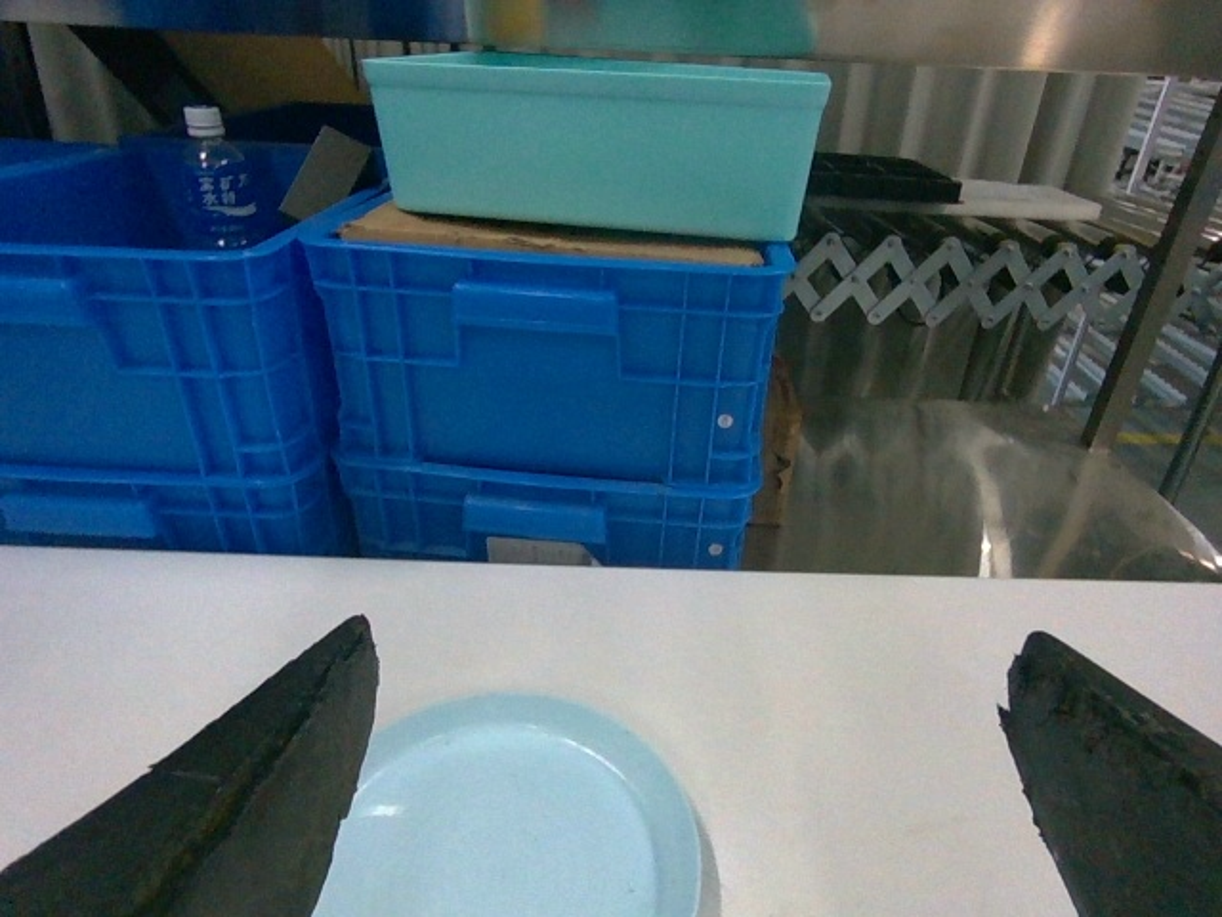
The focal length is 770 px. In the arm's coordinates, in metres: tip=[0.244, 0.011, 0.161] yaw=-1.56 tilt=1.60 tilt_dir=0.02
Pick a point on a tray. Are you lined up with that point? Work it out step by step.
Tray: at (506, 822)
Spot straight below the gripper: below the image
Offset right in the image ~ -0.059 m
Offset up in the image ~ 0.161 m
Image right, in the arm's axes = (cos(yaw), sin(yaw)) = (cos(-1.56), sin(-1.56)) = (0.011, -1.000)
Image up, in the arm's axes = (-sin(yaw), cos(yaw)) = (1.000, 0.011)
Move = offset right * image right + offset up * image up = -0.059 * (0.011, -1.000) + 0.161 * (1.000, 0.011) = (0.160, 0.061) m
New position = tip + move = (0.244, 0.011) + (0.160, 0.061) = (0.404, 0.072) m
Length of the move = sqrt(0.160**2 + 0.061**2) = 0.171 m
Lined up (within 0.02 m)? 0.171 >= 0.02, so no
